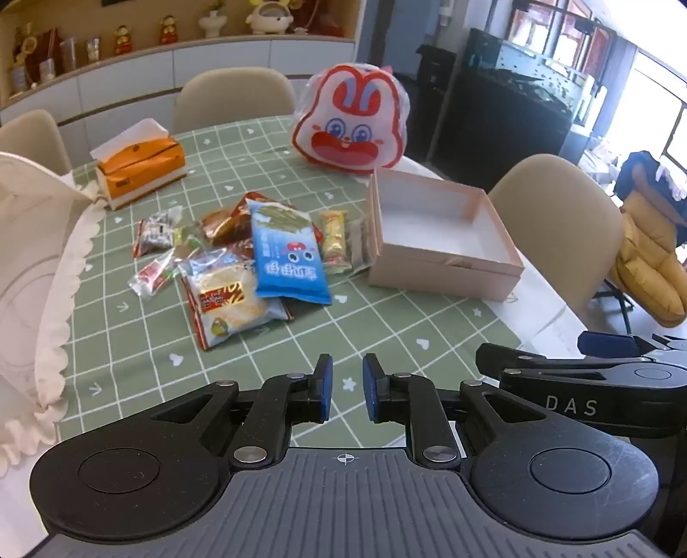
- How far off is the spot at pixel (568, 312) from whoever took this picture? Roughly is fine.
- 43 cm
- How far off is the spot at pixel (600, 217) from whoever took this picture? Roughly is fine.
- 59 cm
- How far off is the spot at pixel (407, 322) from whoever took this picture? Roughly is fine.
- 37 cm
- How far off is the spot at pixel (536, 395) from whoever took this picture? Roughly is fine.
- 11 cm
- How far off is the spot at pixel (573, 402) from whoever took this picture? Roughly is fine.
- 9 cm
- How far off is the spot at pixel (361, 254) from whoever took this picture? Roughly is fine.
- 41 cm
